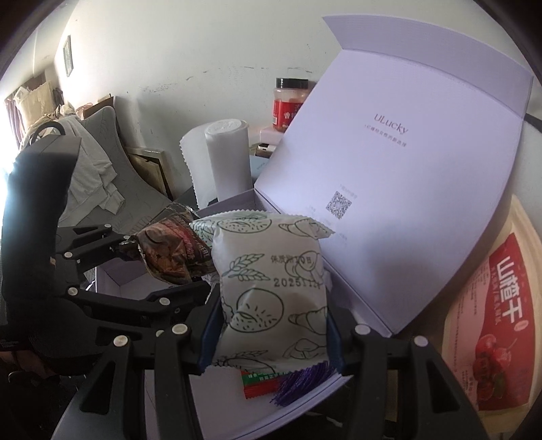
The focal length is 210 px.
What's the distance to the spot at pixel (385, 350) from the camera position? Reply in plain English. It's 6.0 cm away.
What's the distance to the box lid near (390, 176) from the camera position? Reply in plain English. I'd say 14.3 cm.
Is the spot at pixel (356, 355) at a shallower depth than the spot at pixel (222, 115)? yes
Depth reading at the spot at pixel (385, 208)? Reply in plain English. 14.6 cm, roughly.
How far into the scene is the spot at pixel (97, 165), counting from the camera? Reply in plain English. The spot at pixel (97, 165) sits about 58.0 cm away.
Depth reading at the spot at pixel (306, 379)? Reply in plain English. 14.7 cm from the camera.
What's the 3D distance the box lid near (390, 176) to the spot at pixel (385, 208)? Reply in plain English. Just about 2.7 cm.
